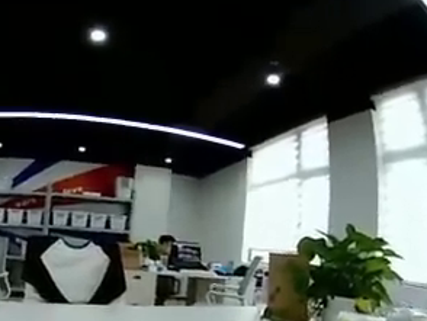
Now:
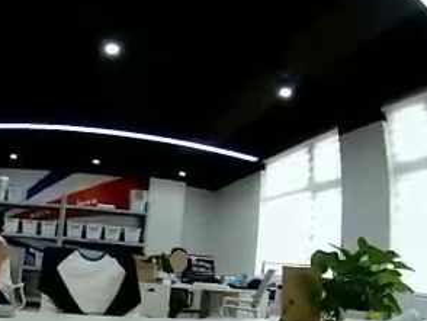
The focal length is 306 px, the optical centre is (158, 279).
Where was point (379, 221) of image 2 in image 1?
[368, 209]
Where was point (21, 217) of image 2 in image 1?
[6, 206]
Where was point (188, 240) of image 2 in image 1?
[174, 227]
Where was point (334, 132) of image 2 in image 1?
[322, 120]
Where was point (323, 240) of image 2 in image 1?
[310, 226]
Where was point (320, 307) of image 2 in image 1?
[307, 294]
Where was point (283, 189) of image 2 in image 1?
[271, 176]
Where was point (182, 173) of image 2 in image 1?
[168, 160]
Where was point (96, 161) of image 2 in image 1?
[82, 149]
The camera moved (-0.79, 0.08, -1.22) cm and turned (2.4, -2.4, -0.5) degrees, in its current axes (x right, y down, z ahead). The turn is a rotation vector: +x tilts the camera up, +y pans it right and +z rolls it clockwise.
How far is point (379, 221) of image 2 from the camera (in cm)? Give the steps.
Match in image 1: (368, 209)
Lens distortion: too large to triangulate
Depth by eye ≈ 218.0 cm
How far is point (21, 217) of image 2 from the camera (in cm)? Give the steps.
Match in image 1: (6, 206)
Lens distortion: too large to triangulate
Depth by eye ≈ 477.9 cm
